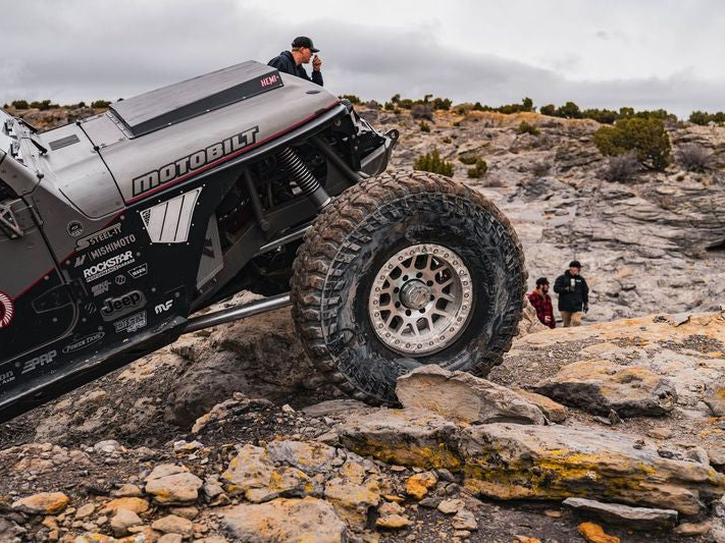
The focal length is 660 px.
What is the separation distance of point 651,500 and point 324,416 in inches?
67.8

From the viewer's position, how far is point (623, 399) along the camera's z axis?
4.13 m

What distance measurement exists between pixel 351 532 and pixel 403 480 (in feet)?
1.54

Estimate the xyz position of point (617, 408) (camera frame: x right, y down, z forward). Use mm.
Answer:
(1585, 850, 4110)

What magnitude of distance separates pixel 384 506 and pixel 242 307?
5.37ft

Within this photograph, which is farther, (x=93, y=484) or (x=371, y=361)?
(x=371, y=361)

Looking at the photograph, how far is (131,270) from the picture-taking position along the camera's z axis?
355 centimetres

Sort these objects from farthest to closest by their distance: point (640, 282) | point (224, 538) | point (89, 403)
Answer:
point (640, 282) > point (89, 403) > point (224, 538)

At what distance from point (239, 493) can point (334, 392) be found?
5.44 ft

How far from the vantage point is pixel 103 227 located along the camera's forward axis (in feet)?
11.2

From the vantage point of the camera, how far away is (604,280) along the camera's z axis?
13702 millimetres

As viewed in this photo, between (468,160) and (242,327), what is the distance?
21640mm

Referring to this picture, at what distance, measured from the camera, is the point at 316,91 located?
4120mm

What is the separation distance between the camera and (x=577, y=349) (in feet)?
19.0

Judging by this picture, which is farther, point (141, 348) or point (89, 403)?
point (89, 403)

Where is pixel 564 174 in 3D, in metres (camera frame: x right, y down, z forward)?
(7.02, -3.37, 22.94)

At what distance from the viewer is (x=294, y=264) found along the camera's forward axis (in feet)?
12.5

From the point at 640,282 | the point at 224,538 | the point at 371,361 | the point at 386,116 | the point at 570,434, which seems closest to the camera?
the point at 224,538

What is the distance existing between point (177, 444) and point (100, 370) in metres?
0.67

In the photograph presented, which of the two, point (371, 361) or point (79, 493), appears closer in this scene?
point (79, 493)

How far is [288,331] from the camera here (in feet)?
16.3

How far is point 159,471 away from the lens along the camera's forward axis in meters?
2.97

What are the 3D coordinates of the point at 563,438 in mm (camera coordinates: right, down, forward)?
(939, 782, 3085)
